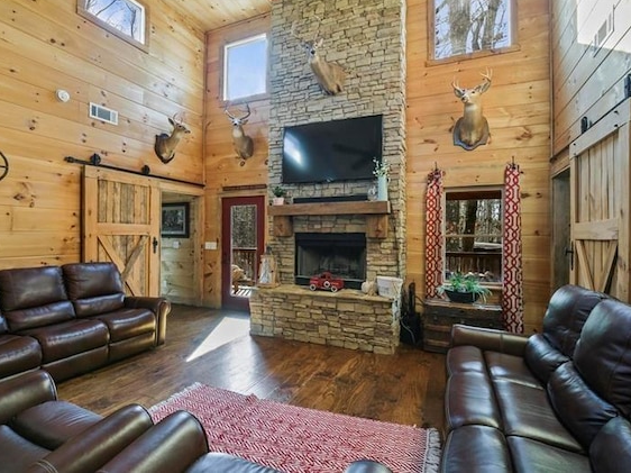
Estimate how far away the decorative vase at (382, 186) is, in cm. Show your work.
Opposite edges: (382, 175), (382, 200)
True span ≈ 31.7 cm
Span in pixels = 200 - 175 = 25 px
Focal length ≈ 330 px
Depth = focal length × true span / span in pixels = 330 × 31.7 / 25 = 418.4 cm
